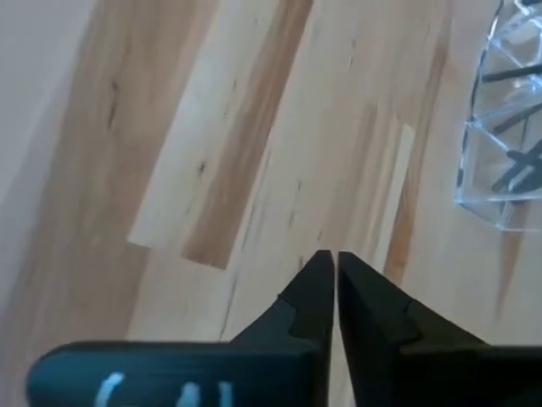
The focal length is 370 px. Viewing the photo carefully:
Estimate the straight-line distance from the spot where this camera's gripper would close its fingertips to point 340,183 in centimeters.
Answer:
9.7

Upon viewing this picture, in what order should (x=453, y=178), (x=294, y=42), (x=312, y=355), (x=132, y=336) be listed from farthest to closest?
(x=453, y=178) > (x=294, y=42) > (x=132, y=336) > (x=312, y=355)

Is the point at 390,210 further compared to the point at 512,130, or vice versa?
the point at 512,130

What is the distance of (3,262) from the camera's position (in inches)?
5.65

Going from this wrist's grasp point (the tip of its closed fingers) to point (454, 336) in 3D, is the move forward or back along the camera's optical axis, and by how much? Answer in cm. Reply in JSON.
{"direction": "back", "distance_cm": 5.0}

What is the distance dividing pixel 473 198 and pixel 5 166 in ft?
0.826

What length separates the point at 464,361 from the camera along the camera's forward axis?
39 mm

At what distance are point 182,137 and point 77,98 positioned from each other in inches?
1.68

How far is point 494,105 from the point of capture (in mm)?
246

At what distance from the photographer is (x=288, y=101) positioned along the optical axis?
0.190 metres

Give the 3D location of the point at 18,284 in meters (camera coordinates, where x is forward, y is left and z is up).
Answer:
(0.145, 0.093, -0.030)

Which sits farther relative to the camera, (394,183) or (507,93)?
(507,93)

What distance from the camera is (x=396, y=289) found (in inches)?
3.04

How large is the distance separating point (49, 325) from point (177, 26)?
0.447ft

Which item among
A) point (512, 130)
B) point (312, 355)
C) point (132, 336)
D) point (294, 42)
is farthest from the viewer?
point (512, 130)

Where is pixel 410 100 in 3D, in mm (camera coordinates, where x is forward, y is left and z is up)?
(220, -87, 64)

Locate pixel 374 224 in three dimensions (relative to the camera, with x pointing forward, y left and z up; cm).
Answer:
(20.4, -5.9, -1.2)

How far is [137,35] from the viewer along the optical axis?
16.5 cm

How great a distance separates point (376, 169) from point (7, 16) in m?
0.178

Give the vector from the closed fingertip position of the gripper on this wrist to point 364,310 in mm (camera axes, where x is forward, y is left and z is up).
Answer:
(-33, 2, -2)

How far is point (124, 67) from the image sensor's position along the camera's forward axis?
16.3 centimetres

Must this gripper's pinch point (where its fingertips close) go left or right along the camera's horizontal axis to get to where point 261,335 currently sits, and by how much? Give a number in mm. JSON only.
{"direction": "left", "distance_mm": 23}

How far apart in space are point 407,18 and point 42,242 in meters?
0.230

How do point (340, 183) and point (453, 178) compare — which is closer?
point (340, 183)

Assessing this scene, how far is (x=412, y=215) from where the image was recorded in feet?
0.705

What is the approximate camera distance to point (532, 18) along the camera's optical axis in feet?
0.880

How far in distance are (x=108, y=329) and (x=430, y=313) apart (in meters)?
0.133
